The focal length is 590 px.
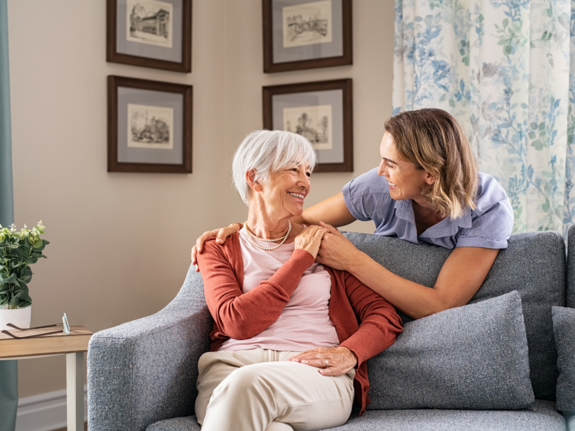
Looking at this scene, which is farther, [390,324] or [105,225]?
[105,225]

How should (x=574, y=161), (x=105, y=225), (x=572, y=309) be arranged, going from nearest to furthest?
1. (x=572, y=309)
2. (x=574, y=161)
3. (x=105, y=225)

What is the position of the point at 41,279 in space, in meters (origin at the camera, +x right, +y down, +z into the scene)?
(-1.08, 0.28, 2.62)

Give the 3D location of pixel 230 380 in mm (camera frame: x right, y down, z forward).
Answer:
(-134, 386, 1392)

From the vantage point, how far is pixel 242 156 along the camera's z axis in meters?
1.85

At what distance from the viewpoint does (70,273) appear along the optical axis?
2731mm

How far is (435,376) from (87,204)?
185 centimetres

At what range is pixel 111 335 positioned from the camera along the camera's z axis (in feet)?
5.01

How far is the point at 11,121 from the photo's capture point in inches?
99.7

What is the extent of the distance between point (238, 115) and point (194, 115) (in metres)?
0.27

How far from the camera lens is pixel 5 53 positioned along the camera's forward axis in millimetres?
2355

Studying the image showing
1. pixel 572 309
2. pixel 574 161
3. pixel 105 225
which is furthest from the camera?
pixel 105 225

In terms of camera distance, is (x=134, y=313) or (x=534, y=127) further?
(x=134, y=313)

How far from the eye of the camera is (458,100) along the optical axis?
270cm

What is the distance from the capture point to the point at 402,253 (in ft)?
6.25

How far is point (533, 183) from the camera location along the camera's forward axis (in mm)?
2477

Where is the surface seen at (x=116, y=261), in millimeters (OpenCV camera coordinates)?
(-835, 223, 2910)

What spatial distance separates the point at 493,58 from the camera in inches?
100.0

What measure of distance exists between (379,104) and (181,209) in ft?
3.85

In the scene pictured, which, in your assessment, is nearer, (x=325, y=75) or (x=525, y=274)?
(x=525, y=274)

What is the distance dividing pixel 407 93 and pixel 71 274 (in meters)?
1.77

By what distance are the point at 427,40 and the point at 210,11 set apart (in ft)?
4.13

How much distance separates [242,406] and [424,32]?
6.55ft
